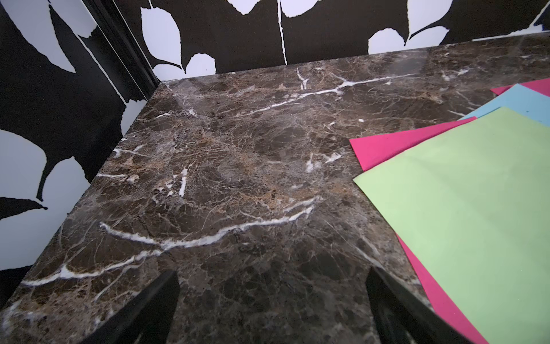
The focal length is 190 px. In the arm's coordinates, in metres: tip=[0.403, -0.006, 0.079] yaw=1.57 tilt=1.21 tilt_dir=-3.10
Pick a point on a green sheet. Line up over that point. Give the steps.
Green sheet: pixel (461, 208)
Going straight down, the gripper lands at: (281, 301)
Offset right in the picture ≈ 0.158 m
Offset up in the picture ≈ 0.058 m
Picture right, in the arm's axes = (cos(yaw), sin(yaw)) = (cos(1.57), sin(1.57)) = (0.001, 1.000)
Picture up, in the arm's axes = (-sin(yaw), cos(yaw)) = (-1.000, 0.001)
Move = offset right × picture right + offset up × picture up = 0.158 × (0.001, 1.000) + 0.058 × (-1.000, 0.001) = (-0.058, 0.158) m
Target = tip + move = (0.403, -0.006) + (-0.058, 0.158) = (0.345, 0.152) m
Distance to move = √((-0.058)² + 0.158²) = 0.168 m
Lined up to begin with (within 0.02 m)? 0.168 ≥ 0.02, so no
